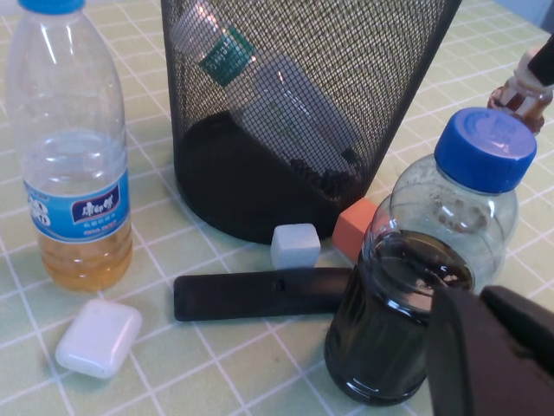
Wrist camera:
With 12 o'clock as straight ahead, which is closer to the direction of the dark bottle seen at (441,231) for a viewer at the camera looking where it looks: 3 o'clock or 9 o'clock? 3 o'clock
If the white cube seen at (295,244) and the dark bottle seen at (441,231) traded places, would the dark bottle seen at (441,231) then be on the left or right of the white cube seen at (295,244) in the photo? left
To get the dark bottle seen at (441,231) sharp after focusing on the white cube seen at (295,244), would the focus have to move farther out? no
